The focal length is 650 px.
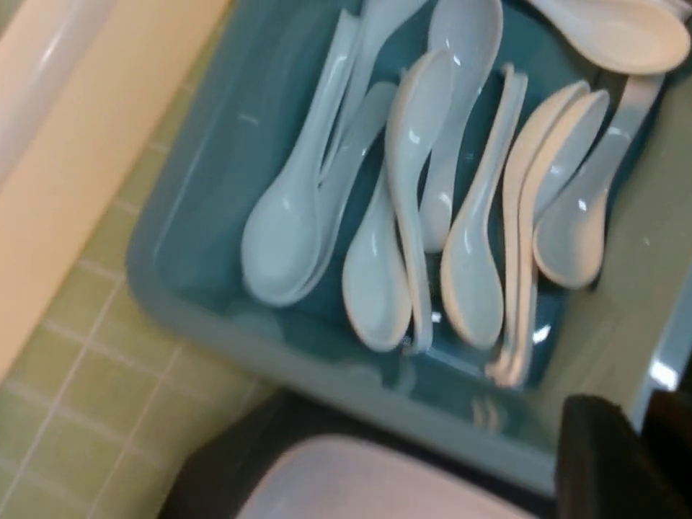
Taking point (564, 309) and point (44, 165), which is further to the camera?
point (564, 309)

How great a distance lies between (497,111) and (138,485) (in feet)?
0.899

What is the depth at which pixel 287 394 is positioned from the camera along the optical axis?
0.338 m

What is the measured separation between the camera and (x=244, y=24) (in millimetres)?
271

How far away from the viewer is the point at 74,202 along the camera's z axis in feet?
1.101

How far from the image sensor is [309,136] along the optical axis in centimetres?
33.1

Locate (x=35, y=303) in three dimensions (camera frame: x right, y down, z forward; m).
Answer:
(-0.162, 0.023, 0.355)

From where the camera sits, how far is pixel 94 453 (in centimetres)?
36.0

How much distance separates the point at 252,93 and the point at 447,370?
16.6 cm

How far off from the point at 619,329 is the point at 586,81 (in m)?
0.137

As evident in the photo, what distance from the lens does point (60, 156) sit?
0.300 metres

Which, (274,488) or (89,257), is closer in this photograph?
(274,488)

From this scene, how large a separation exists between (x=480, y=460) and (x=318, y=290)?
0.134 meters

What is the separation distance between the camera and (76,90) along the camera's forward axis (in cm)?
28.4

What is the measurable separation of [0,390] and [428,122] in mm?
273

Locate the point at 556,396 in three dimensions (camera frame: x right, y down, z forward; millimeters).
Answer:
(104, 68, 318)

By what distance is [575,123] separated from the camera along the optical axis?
311mm

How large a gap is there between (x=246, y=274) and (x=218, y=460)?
9.3 centimetres

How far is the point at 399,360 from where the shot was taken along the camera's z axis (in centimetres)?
32.3

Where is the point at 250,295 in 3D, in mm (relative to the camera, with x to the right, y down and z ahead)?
(-48, 18, 333)
